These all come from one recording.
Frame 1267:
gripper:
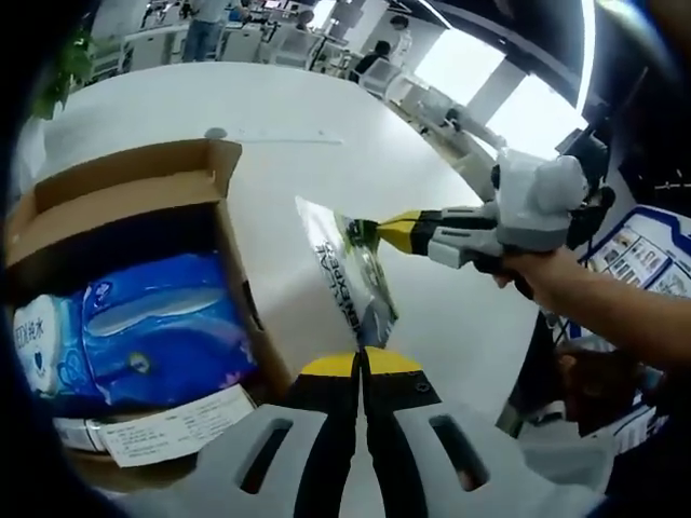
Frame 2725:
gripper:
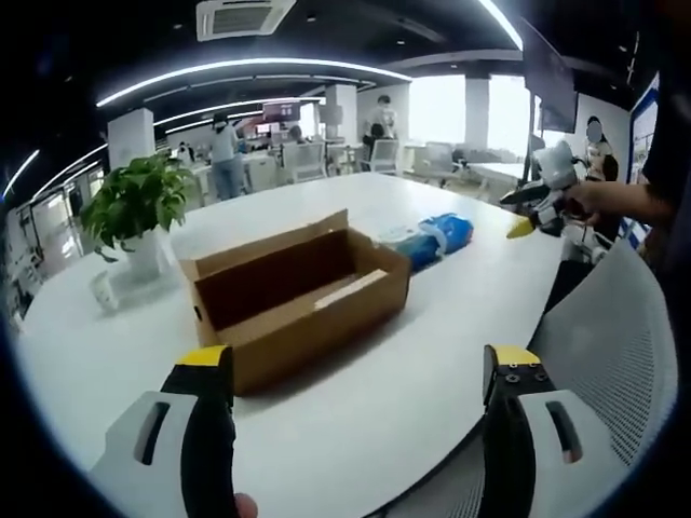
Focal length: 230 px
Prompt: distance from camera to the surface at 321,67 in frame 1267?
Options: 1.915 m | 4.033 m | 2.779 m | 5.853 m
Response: 2.779 m

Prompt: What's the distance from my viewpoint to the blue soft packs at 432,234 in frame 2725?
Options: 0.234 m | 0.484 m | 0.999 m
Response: 0.484 m

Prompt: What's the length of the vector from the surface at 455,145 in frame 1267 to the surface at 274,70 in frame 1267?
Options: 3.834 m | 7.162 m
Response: 3.834 m

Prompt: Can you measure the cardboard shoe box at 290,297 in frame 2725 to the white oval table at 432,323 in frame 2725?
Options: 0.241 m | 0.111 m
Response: 0.241 m

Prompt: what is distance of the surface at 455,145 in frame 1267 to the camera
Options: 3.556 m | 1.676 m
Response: 3.556 m

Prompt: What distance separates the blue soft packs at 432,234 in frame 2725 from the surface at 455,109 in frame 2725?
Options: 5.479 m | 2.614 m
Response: 5.479 m

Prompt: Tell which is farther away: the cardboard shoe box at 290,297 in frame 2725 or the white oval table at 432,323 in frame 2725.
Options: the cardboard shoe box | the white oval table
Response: the cardboard shoe box

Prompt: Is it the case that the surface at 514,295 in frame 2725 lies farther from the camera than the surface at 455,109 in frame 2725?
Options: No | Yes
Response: No

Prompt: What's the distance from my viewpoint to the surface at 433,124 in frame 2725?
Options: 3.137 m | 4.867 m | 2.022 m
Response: 4.867 m

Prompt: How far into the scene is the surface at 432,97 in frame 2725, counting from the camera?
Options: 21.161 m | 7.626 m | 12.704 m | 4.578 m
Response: 4.578 m

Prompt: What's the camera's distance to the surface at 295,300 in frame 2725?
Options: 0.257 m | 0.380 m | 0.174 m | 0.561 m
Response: 0.380 m

